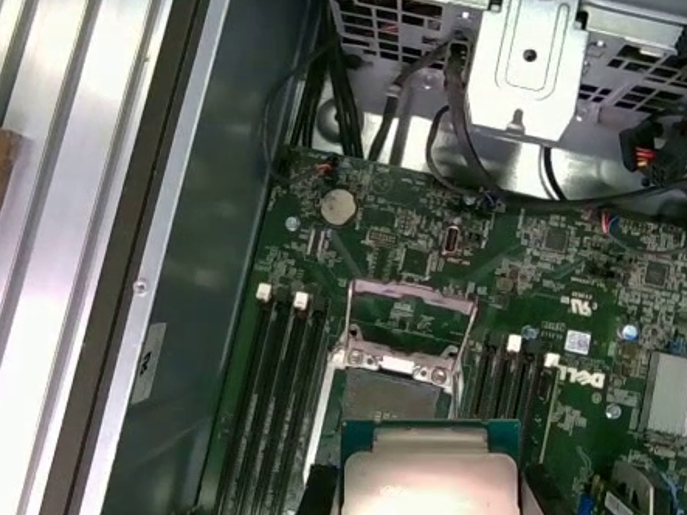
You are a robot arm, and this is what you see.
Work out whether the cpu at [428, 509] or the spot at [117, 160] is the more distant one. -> the spot at [117, 160]
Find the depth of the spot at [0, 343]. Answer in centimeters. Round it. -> about 38 centimeters
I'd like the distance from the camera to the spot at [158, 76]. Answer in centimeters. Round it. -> about 20 centimeters
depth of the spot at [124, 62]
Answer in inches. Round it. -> about 15 inches
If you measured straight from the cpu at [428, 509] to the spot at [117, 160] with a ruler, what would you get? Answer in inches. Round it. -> about 12 inches
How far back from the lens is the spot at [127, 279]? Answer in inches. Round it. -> about 8 inches
